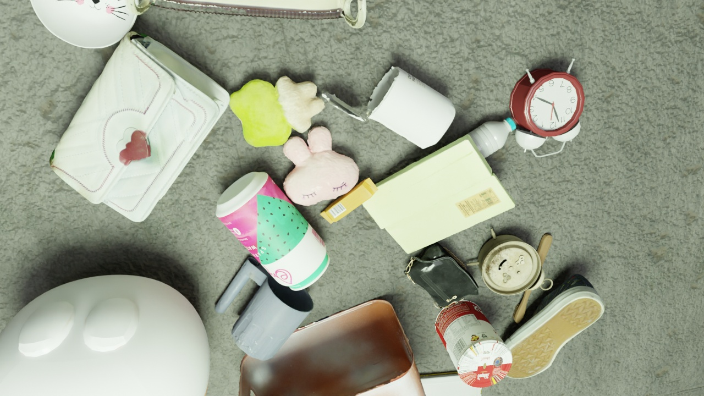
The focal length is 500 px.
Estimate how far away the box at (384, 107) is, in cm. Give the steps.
Edge pixels: (324, 91), (432, 145)
True size ≈ 16.1 cm
Size in pixels = √((432 − 324)² + (145 − 91)²) = 121 px
Depth = focal length × true size / size in pixels = 500 × 16.1 / 121 = 66.5 cm
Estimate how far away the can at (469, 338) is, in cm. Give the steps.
Edge pixels: (445, 307), (497, 382)
True size ≈ 14.8 cm
Size in pixels = √((497 − 445)² + (382 − 307)²) = 91 px
Depth = focal length × true size / size in pixels = 500 × 14.8 / 91 = 81.3 cm
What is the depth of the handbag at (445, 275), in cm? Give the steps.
Edge pixels: (429, 245), (477, 294)
True size ≈ 11.0 cm
Size in pixels = √((477 − 429)² + (294 − 245)²) = 69 px
Depth = focal length × true size / size in pixels = 500 × 11.0 / 69 = 79.7 cm
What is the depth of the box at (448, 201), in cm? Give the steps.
Edge pixels: (379, 228), (491, 169)
True size ≈ 18.2 cm
Size in pixels = √((491 − 379)² + (228 − 169)²) = 127 px
Depth = focal length × true size / size in pixels = 500 × 18.2 / 127 = 71.7 cm
